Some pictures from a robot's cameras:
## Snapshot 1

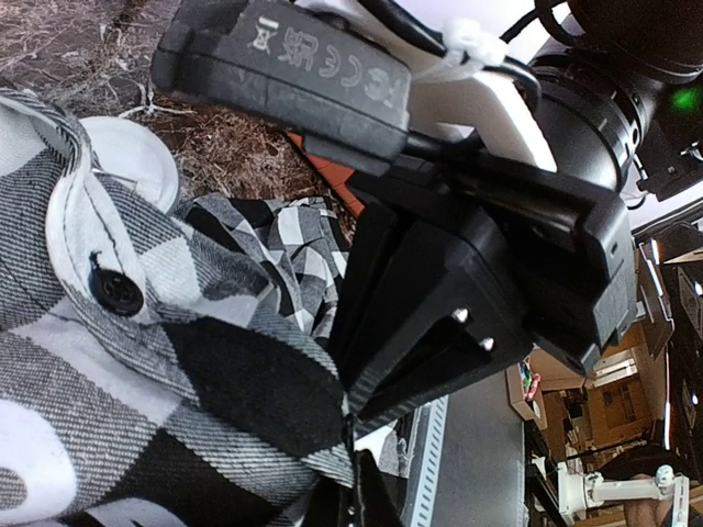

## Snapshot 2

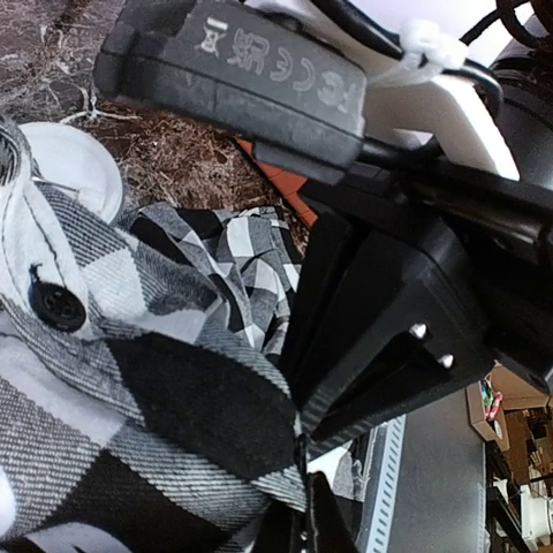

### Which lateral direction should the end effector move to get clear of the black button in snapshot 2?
right

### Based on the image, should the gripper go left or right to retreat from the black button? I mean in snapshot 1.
right

